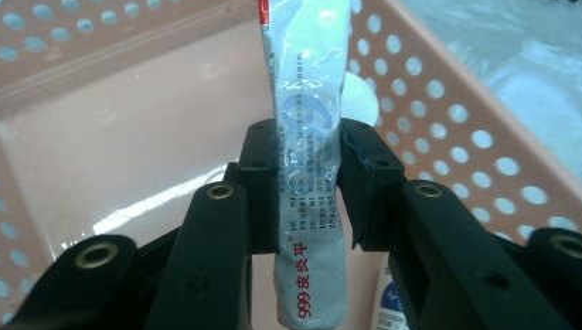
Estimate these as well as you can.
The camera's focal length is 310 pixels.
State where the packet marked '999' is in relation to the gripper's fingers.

The packet is held between the two black gripper fingers.

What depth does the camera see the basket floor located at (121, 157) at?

7.2 inches

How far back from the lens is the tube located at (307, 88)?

3.7 inches

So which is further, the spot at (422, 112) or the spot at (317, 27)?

The spot at (422, 112)

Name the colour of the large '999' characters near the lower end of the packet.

red

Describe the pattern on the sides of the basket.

rows of oval holes

